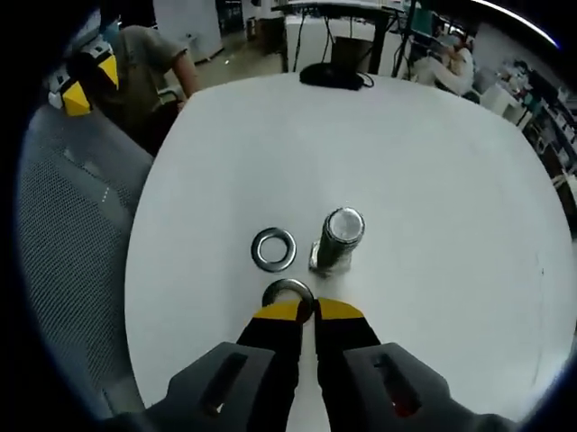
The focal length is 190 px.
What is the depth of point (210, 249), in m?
0.151
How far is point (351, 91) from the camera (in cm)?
27.2
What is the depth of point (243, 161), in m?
0.195
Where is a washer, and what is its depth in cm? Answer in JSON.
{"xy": [271, 233], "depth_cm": 15.6}
